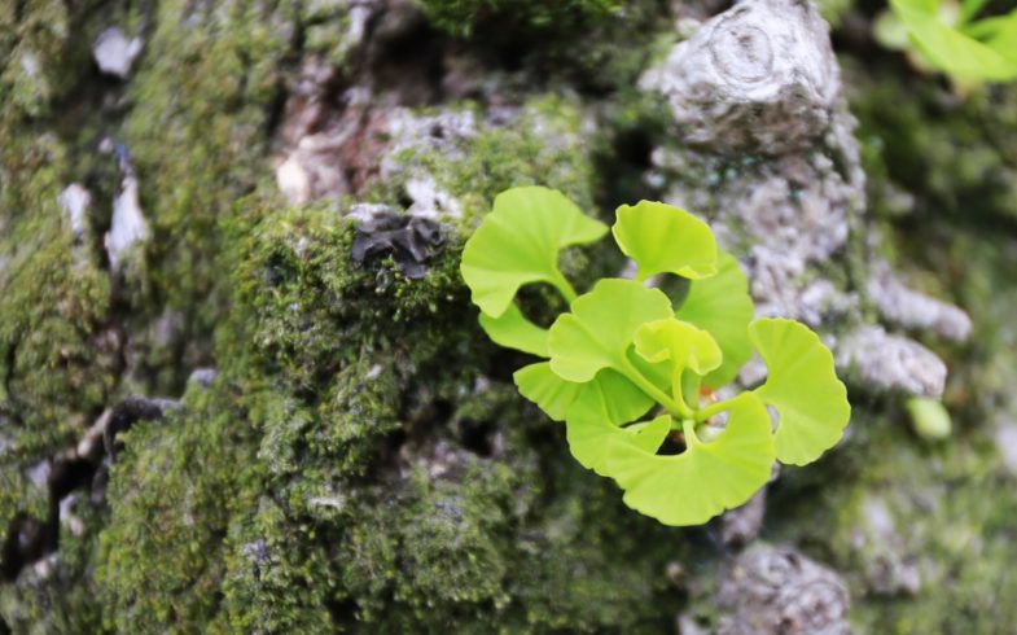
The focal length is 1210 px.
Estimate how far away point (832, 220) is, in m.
0.29
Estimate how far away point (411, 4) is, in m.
0.29
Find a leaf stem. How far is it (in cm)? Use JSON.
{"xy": [654, 392], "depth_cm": 24.5}
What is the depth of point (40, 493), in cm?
27.2
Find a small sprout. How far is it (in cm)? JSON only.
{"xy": [656, 355], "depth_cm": 23.4}
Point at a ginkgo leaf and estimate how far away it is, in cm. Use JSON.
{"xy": [697, 468], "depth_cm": 23.1}
